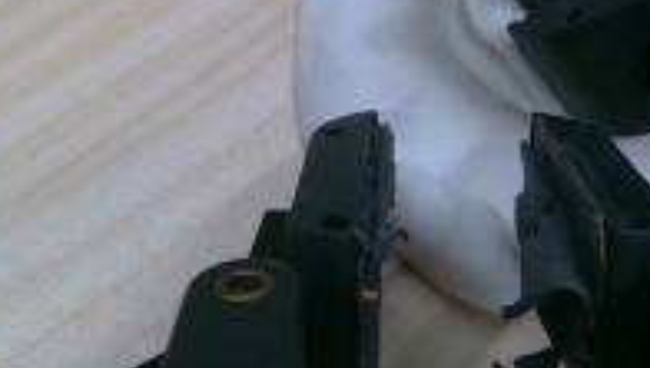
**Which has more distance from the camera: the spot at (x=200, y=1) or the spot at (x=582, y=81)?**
The spot at (x=200, y=1), it's more distant.

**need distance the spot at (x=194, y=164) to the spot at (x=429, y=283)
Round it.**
Looks like 4 cm.

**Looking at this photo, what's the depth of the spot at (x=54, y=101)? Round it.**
Close to 13 cm.

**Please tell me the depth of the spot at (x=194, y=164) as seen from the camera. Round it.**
Maybe 12 cm.

